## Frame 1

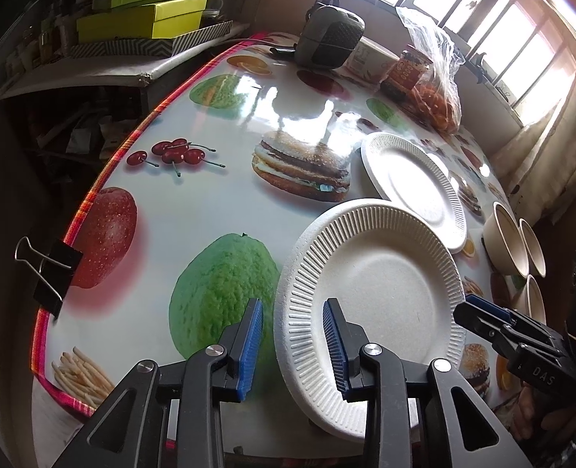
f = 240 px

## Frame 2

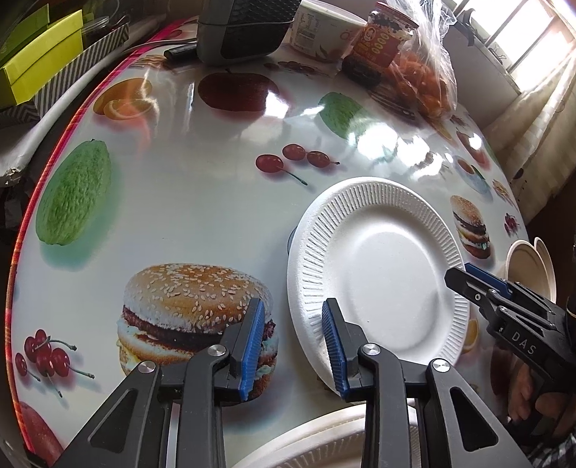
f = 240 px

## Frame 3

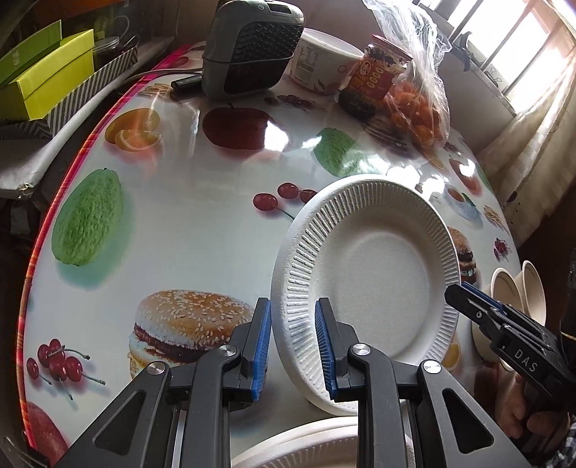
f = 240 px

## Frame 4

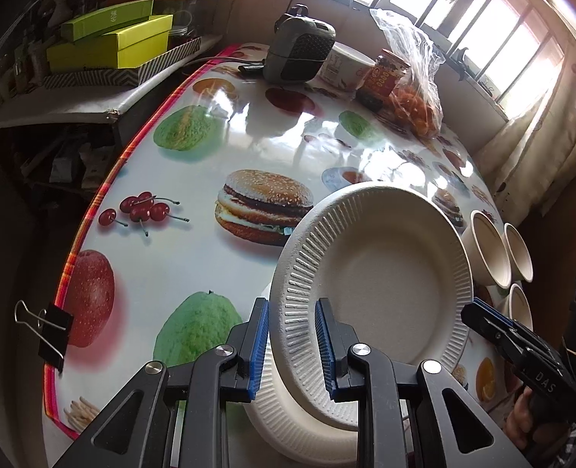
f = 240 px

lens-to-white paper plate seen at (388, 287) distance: 5.9 inches
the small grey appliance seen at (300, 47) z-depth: 11.2 inches
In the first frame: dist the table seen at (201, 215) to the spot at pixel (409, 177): 9.6 inches
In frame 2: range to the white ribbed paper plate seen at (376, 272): 6.2 inches
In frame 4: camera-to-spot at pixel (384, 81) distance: 14.4 inches
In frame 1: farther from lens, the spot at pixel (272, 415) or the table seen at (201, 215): the table seen at (201, 215)
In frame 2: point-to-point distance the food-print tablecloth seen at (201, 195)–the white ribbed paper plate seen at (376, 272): 5.2 inches
